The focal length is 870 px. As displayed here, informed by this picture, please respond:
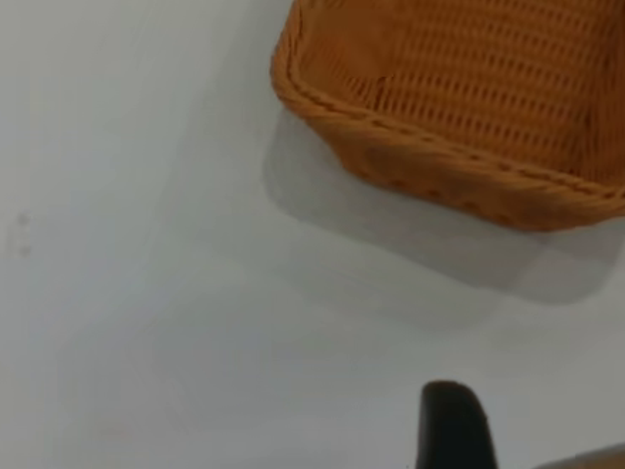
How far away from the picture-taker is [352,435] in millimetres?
425

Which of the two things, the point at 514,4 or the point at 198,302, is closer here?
the point at 198,302

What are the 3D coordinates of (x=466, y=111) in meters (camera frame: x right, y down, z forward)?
(0.088, -0.071, 0.501)

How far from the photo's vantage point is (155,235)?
482 mm

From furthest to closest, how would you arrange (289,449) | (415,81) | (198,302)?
(415,81) > (198,302) > (289,449)

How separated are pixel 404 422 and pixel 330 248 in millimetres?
104

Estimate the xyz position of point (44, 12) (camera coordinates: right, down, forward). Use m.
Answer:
(-0.171, -0.142, 0.561)

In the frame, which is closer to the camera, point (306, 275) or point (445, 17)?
point (306, 275)

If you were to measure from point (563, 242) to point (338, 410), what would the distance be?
0.154 metres

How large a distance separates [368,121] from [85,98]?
0.210m

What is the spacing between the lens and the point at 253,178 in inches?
19.62

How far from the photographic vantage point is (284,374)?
44.1 centimetres

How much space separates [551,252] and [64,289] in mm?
263

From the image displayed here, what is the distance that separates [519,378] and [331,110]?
16.5 cm

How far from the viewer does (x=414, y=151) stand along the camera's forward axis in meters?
0.393

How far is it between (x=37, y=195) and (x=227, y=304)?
5.15 inches

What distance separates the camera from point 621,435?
423 millimetres

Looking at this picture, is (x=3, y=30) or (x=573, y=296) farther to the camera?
(x=3, y=30)

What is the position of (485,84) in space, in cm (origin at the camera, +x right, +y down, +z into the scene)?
(10.1, -8.8, 51.0)

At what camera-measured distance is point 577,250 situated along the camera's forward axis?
47.1 cm

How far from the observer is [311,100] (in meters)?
0.406

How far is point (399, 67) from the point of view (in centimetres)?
52.2

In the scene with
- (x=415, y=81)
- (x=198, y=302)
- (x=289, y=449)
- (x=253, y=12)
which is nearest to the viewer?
(x=289, y=449)
